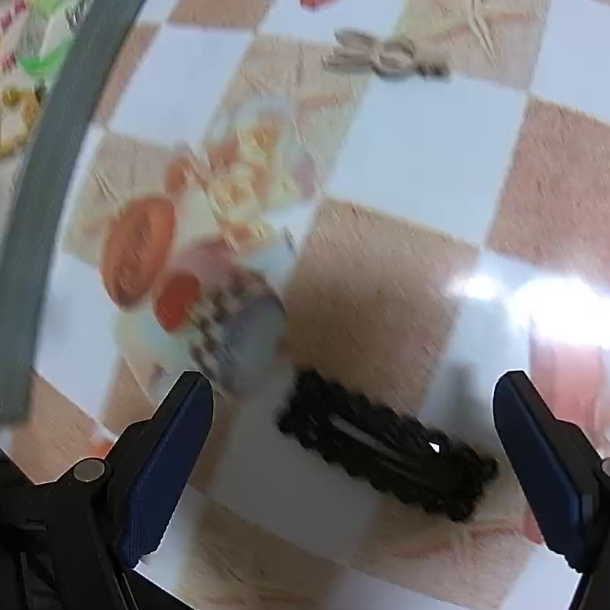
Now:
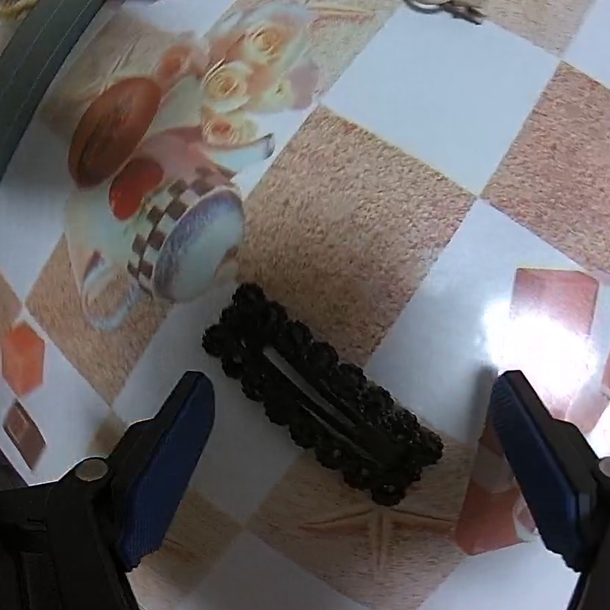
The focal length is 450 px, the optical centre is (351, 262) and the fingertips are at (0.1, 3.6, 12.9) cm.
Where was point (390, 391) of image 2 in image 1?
[446, 431]
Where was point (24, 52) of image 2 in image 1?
[30, 188]
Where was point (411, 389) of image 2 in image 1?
[463, 425]
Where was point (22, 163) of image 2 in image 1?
[59, 294]
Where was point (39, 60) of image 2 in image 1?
[46, 193]
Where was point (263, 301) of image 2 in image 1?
[321, 382]
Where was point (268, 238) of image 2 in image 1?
[310, 326]
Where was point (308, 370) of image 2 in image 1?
[372, 429]
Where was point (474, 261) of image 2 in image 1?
[491, 305]
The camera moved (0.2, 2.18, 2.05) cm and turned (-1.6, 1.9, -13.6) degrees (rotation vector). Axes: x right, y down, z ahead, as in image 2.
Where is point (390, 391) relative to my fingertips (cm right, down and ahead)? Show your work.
Same point in image 1: (446, 431)
Lens distortion: too large to triangulate
Depth by eye ≈ 13.2 cm
Right of the camera = (x − centre x) × depth ÷ focal length = (390 − 351) × 13.2 ÷ 450 = 1.1 cm
Down from the camera = (y − centre y) × depth ÷ focal length = (391 − 262) × 13.2 ÷ 450 = 3.8 cm
From the fingertips = (right, down, depth) − fingertips = (1.1, 3.8, 13.2) − (0.1, 3.6, 12.9) = (1.0, 0.2, 0.3) cm
Between the fingers? yes
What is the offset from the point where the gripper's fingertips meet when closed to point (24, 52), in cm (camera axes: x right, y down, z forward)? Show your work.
Same point in image 1: (30, 188)
Lens distortion: too large to triangulate
Depth by eye ≈ 14.9 cm
Right of the camera ≈ -15.1 cm
Down from the camera ≈ -9.7 cm
From the fingertips = (right, down, depth) − fingertips = (-15.1, -9.7, 14.9) − (0.1, 3.6, 12.9) = (-15.2, -13.3, 2.0) cm
Between the fingers? no
